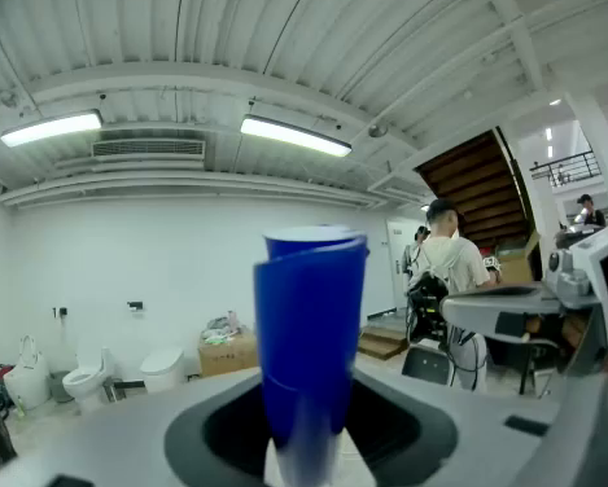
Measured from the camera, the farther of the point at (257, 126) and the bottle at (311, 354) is the point at (257, 126).
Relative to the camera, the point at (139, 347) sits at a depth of 1.76m.
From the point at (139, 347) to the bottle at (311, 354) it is 2.89m.
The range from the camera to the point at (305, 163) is 2.87m.
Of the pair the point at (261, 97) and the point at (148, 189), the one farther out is the point at (148, 189).
